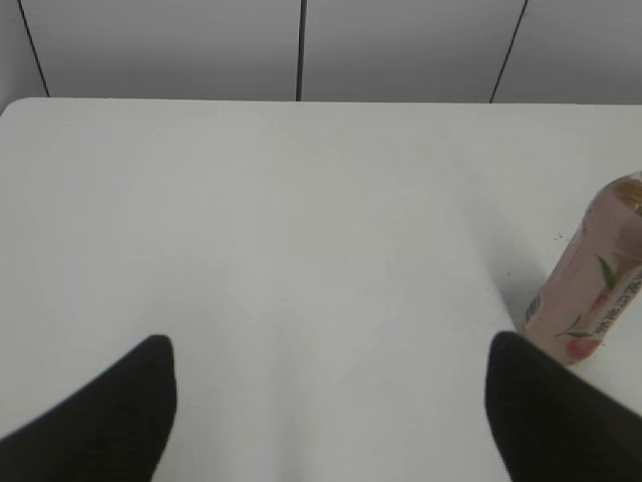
(1) Is point 194,464 nearer than 60 centimeters to the camera or not?
Solution: yes
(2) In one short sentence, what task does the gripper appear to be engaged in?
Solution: The gripper may be preparing to pick up a pink can, although it is not holding anything at present.
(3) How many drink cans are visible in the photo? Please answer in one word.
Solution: One
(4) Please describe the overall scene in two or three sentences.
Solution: The photo shows a mostly bare white surface with a grey panelled background behind it. A pink can with a fruit and leaf design stands at the right side, partly cut off by the edge of the frame. Two dark, blurry gripper fingers extend into view from the lower corners.
(5) Given 50 centimeters, is point 373,466 nearer the camera than that?
Solution: yes
(6) How far does the camera sit from the bottle at 587,306 (cm)? Reply in plain English.
Solution: Close to 39 centimeters.
